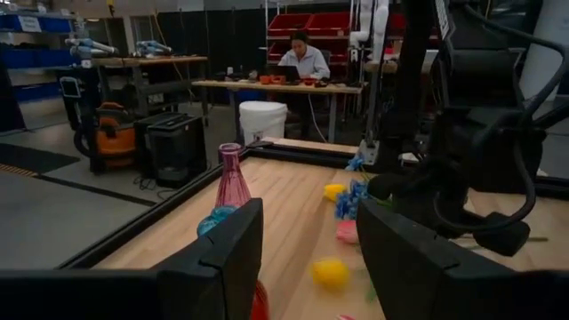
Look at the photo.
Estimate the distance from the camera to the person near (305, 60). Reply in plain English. 3.04 metres or so.
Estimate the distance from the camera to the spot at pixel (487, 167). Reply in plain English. 0.25 metres or so.
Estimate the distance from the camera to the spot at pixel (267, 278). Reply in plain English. 0.38 metres or so.
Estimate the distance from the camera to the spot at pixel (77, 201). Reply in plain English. 2.22 metres or so.
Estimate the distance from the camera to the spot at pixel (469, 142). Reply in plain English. 0.27 metres or so.
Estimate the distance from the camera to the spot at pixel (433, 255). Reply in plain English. 0.06 metres or so.
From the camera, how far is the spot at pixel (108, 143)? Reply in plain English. That's 2.55 metres.
